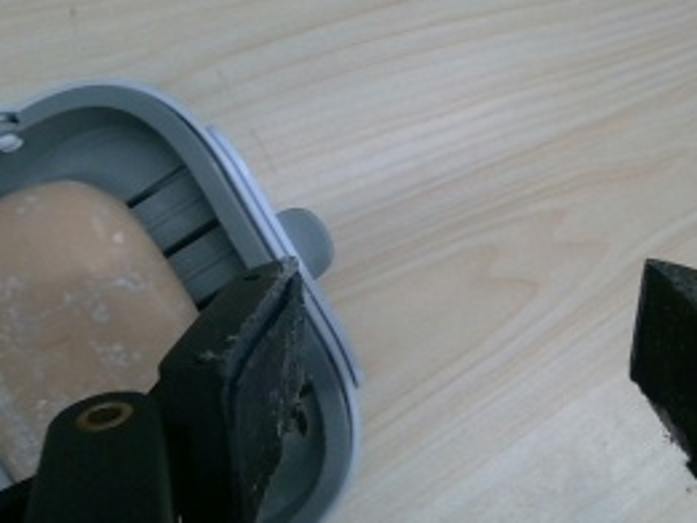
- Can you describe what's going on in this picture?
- A grey container with rounded corners sits on a pale wood-grain surface, partly cut off at the left. Inside it is a tan, rounded block with whitish marks that looks like a bar of soap. The dark jaws of a gripper are visible, one in front of the container and the other at the right edge.
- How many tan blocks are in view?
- Just one.
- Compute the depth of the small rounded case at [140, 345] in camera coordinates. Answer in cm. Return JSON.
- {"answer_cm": 13.3}
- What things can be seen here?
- A grey container, a tan soap-like block, black gripper jaws and a wood-grain surface.
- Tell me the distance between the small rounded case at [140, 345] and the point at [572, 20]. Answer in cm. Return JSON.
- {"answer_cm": 24.8}
